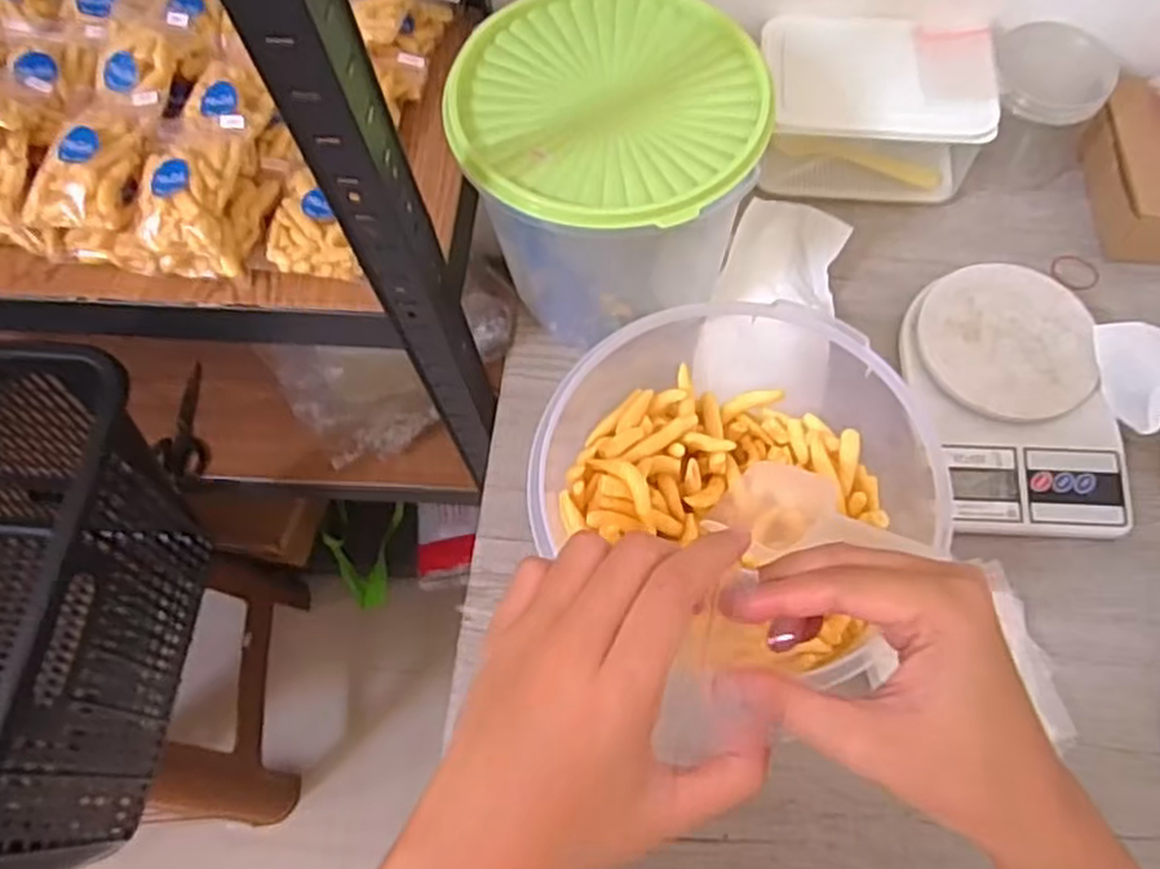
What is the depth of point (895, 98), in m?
0.643
